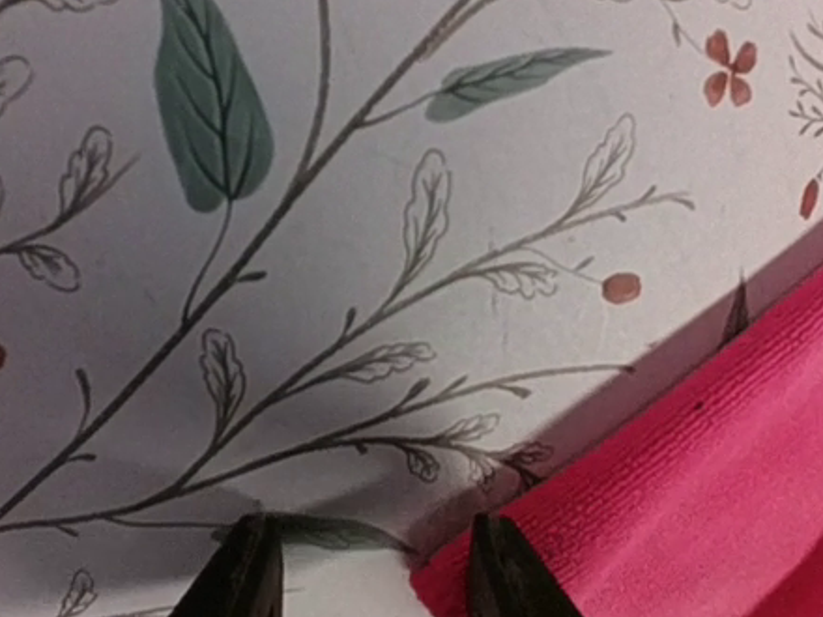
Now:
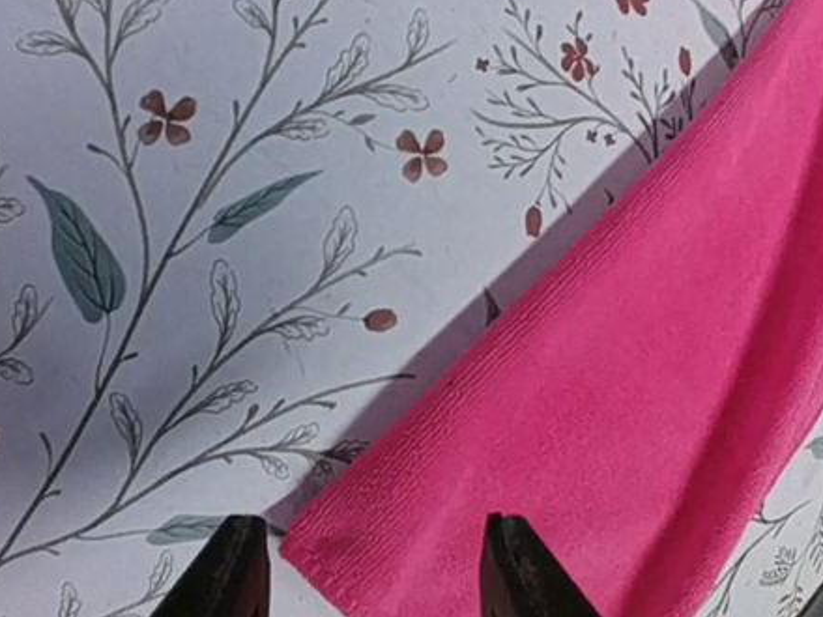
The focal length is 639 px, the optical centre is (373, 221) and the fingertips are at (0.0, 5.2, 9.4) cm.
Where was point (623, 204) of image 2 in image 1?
out of view
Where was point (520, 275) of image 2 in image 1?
[784, 271]
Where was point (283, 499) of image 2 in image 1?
[422, 509]
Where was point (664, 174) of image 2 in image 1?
out of view
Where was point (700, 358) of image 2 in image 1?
out of view
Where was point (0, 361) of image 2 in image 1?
[29, 248]
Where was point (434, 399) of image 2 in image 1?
[676, 422]
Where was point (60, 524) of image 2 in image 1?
[87, 498]
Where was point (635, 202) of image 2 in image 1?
out of view
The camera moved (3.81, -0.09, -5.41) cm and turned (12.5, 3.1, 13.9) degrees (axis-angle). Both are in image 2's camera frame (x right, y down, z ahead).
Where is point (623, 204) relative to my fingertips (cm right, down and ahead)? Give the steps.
Same point in image 1: out of view, so can't triangulate
Depth by eye ≈ 16.9 cm
Right of the camera ≈ 7.0 cm
Down from the camera ≈ -0.5 cm
Offset = (right, down, depth) − fingertips = (7.0, -0.5, 16.9) − (0.0, 5.2, 9.4) = (7.0, -5.7, 7.5) cm
Between the fingers? no
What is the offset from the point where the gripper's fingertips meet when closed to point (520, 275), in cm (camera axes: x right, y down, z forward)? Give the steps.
Same point in image 1: (784, 271)
Lens distortion: too large to triangulate
Depth by eye ≈ 16.5 cm
Right of the camera = (x − centre x) × depth / focal length = (520 − 373) × 16.5 / 639 = 3.8 cm
Down from the camera = (y − centre y) × depth / focal length = (275 − 221) × 16.5 / 639 = 1.4 cm
Offset = (right, down, depth) − fingertips = (3.8, 1.4, 16.5) − (0.0, 5.2, 9.4) = (3.8, -3.8, 7.1) cm
Between the fingers? no
